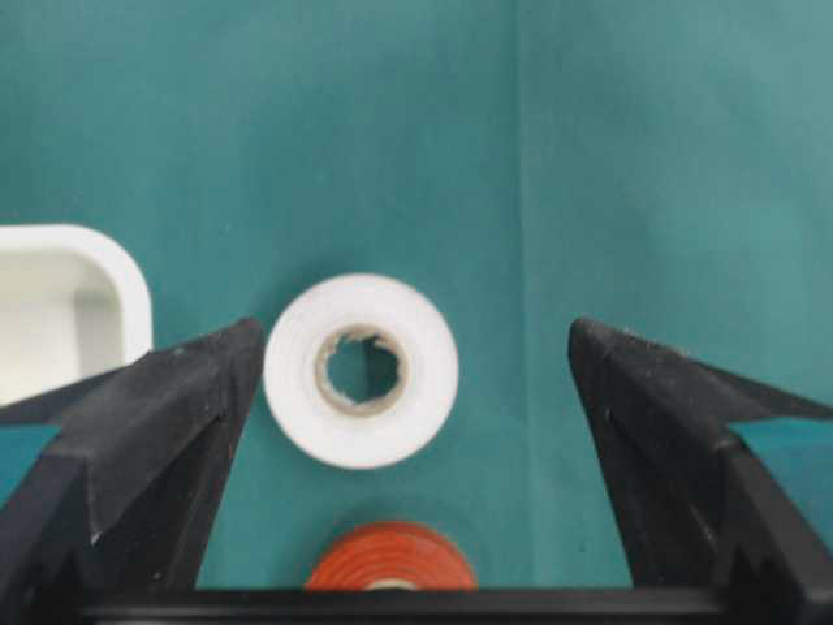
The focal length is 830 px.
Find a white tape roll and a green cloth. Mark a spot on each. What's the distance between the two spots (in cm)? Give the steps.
White tape roll: pixel (368, 435), depth ~ 32.7 cm
Green cloth: pixel (544, 163), depth ~ 34.3 cm
Gap in the image plane ~ 13.2 cm
Depth gap = 34.3 - 32.7 = 1.6 cm
Total distance = sqrt(gap in the image plane**2 + depth gap**2) = sqrt(13.2**2 + 1.6**2) = 13.3 cm
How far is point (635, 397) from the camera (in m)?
0.127
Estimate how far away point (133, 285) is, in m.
0.300
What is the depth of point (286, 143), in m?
0.342
